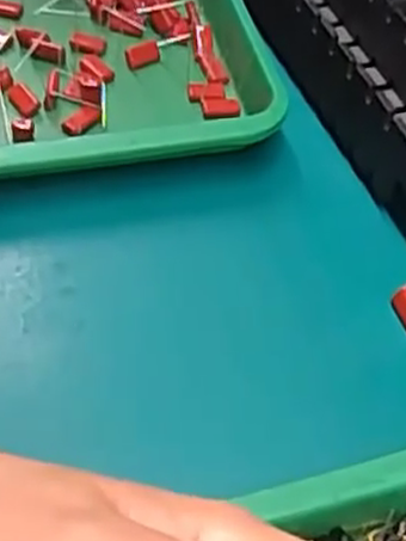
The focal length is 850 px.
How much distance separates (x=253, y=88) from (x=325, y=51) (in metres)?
0.033

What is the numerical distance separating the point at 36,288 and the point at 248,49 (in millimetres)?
141

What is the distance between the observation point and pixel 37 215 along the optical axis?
32.2 centimetres

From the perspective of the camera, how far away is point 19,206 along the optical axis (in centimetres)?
32.4

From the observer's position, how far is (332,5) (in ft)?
1.297

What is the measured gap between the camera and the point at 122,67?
0.370 meters

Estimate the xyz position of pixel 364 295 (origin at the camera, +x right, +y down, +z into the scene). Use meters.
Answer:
(0.058, 0.009, 0.312)

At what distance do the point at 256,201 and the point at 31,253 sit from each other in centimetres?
9.2

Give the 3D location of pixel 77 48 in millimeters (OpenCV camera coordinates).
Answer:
(-56, -99, 373)

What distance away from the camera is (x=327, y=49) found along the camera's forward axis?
349 mm

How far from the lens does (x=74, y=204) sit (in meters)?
0.327

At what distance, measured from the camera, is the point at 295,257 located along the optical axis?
0.321 metres

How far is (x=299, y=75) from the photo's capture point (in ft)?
1.228

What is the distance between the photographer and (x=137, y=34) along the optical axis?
1.250 ft

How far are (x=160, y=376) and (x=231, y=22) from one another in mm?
167

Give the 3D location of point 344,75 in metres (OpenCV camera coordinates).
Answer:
(0.056, -0.078, 0.340)

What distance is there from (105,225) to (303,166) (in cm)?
8.7
